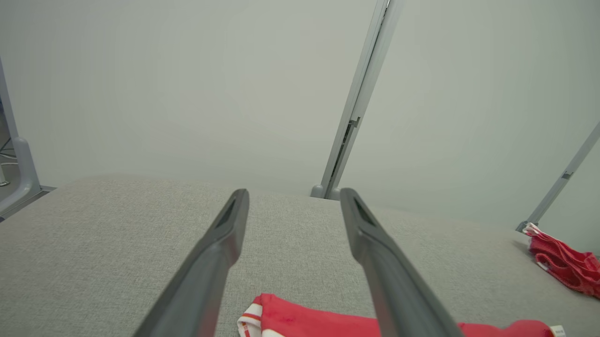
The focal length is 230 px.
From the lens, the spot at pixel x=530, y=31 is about 655 mm away.
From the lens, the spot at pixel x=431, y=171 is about 837 mm away.
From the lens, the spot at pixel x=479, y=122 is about 771 mm away.
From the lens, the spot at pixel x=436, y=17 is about 625 mm away.
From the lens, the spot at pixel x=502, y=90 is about 728 mm away.
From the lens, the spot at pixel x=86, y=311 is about 190 mm away.
